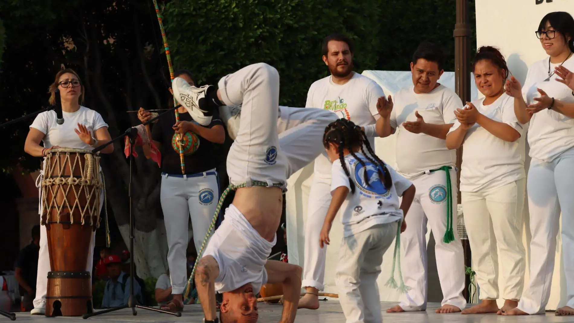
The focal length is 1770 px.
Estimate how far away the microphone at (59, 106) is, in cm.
1423.4
